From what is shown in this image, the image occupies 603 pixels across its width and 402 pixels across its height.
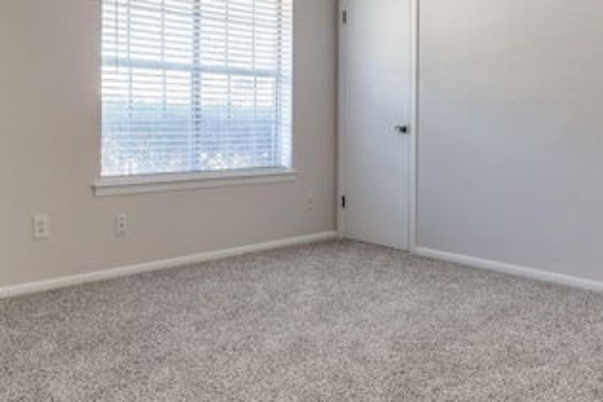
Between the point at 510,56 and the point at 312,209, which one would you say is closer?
the point at 510,56

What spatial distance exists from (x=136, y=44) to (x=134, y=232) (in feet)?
3.74

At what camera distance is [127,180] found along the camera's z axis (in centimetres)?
339

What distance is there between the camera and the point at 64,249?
3.16m

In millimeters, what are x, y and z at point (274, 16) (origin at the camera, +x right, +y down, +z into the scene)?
(-206, -1356, 4160)

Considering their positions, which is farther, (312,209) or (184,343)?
(312,209)

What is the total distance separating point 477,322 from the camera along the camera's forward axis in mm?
2875

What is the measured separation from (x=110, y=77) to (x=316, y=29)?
1.81 meters

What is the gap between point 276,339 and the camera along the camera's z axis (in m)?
2.52

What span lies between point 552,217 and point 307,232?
1691mm

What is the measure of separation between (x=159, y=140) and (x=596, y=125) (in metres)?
2.50

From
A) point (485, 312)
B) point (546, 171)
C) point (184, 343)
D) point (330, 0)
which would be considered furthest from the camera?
point (330, 0)

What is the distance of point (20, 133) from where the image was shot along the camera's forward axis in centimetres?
290

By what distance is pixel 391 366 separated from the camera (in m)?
2.31

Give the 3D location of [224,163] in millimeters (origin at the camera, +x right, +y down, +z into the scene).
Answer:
(-539, -263, 3961)

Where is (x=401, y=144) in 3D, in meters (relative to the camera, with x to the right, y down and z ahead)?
(0.69, -0.42, 4.31)

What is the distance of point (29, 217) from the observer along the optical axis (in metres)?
3.00

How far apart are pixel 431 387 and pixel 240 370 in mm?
669

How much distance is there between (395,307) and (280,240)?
146 centimetres

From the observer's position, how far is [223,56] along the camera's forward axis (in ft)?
12.6

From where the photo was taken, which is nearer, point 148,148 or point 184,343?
point 184,343

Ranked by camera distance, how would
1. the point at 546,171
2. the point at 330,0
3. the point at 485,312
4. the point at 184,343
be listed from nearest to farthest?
1. the point at 184,343
2. the point at 485,312
3. the point at 546,171
4. the point at 330,0

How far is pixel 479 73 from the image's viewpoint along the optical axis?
3.85m
